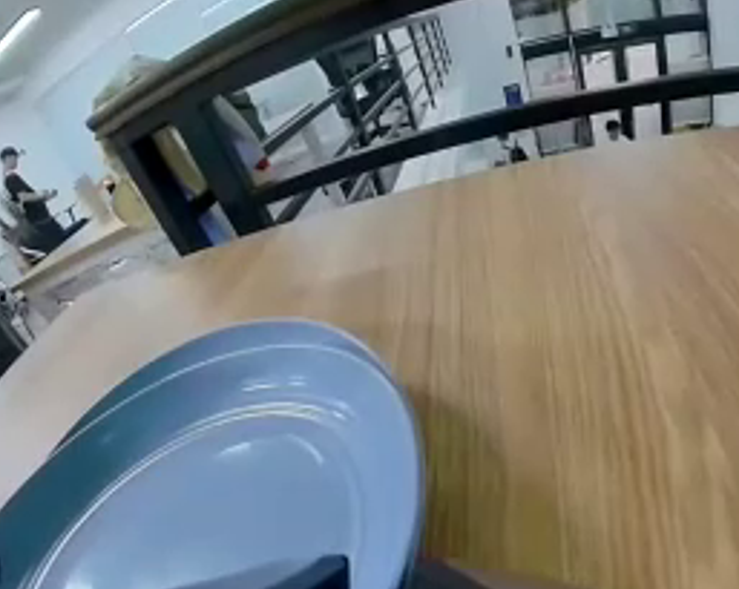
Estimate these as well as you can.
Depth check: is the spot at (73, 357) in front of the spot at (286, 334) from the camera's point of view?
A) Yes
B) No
B
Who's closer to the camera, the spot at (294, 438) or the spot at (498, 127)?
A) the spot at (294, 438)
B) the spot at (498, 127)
A
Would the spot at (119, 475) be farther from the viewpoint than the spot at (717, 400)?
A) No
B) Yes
B
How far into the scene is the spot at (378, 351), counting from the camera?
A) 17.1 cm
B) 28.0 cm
B
